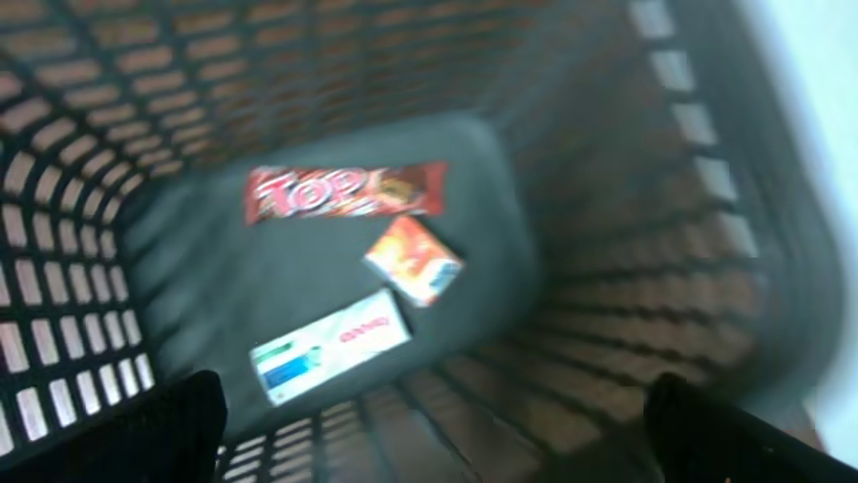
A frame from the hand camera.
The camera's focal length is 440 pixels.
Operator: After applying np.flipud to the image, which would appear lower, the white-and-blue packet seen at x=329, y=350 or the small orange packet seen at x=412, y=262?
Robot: The small orange packet
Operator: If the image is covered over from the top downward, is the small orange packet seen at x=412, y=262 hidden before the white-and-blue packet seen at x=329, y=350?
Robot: Yes
